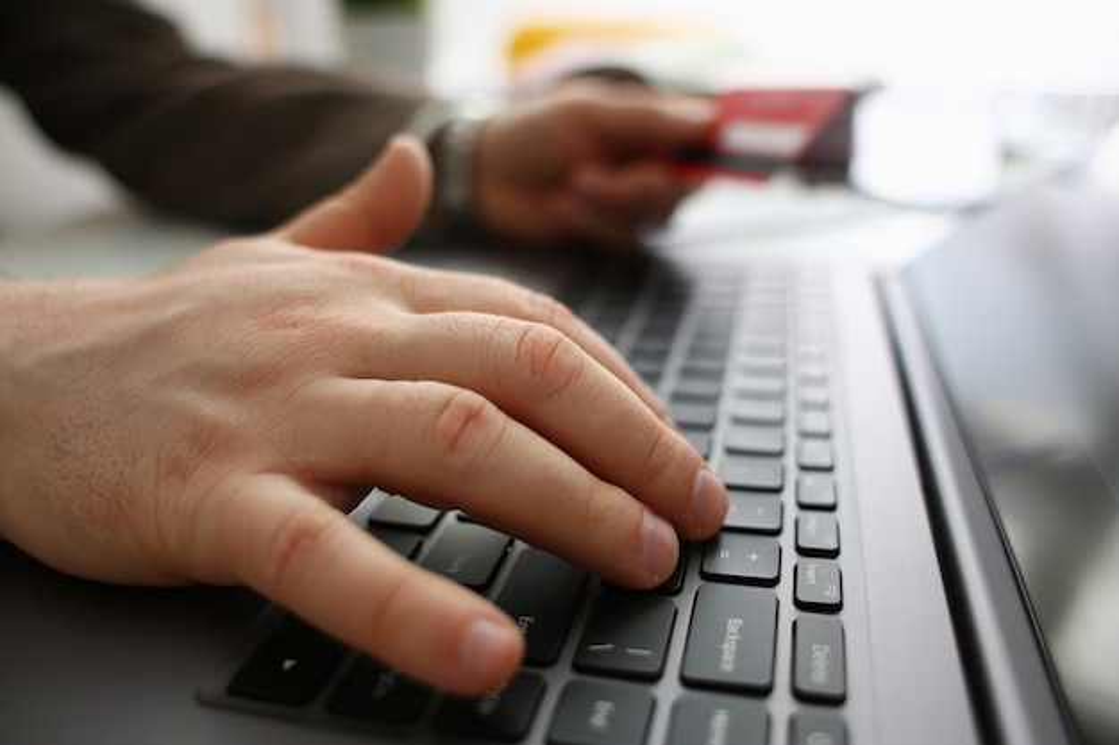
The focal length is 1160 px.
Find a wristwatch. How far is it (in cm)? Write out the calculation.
Location: (451, 161)
Endpoints: (449, 100), (454, 236)
Size in the image = √((454 - 449)² + (236 - 100)²) = 136 px
Actual size ≈ 5.5 cm
Depth = focal length · actual size / size in the image = 1160 · 5.5 / 136 = 46.9 cm
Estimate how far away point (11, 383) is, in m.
0.265
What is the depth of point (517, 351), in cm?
25.8
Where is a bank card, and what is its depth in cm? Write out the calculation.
Location: (765, 131)
Endpoints: (676, 167), (851, 99)
Size in the image = √((851 - 676)² + (167 - 99)²) = 188 px
Actual size ≈ 7.0 cm
Depth = focal length · actual size / size in the image = 1160 · 7.0 / 188 = 43.2 cm
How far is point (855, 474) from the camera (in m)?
0.280
